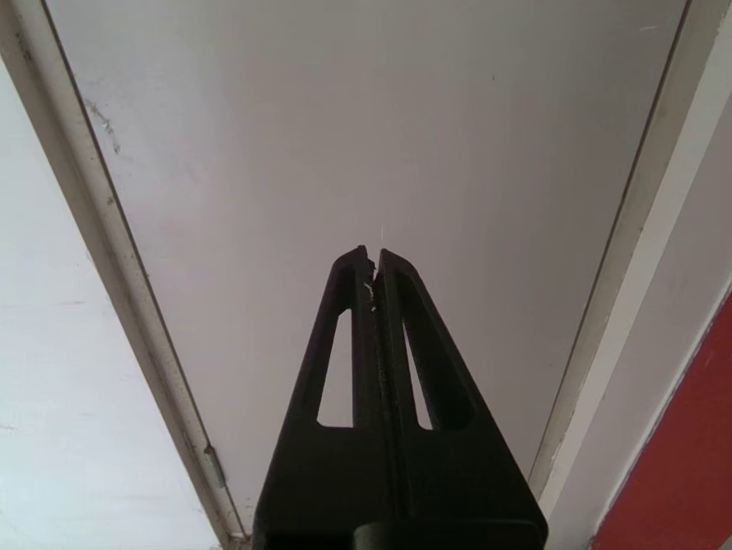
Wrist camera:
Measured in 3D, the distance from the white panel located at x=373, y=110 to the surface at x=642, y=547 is seventy-nine centimetres.
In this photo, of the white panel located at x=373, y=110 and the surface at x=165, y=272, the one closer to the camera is the white panel located at x=373, y=110.
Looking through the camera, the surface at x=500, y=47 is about forty-eight centimetres away.
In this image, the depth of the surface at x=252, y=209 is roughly fifty-seven centimetres.
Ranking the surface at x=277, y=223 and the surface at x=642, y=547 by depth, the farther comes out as the surface at x=642, y=547.
